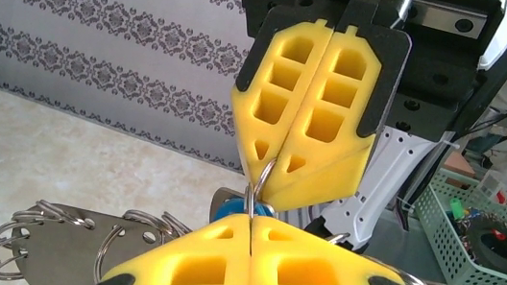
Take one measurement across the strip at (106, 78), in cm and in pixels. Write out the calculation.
Real size ≈ 6.6 cm
Edge pixels: (102, 91), (112, 64)
Apparent size = √((112 − 102)² + (91 − 64)²) = 29 px
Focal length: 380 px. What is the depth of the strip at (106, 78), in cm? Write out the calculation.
Distance from the camera = focal length × real size / apparent size = 380 × 6.6 / 29 = 86.5 cm
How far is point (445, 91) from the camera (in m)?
0.158
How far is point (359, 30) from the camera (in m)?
0.132
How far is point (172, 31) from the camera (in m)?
0.761
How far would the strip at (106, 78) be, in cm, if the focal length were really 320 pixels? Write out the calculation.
Distance from the camera = focal length × real size / apparent size = 320 × 6.6 / 29 = 72.8 cm
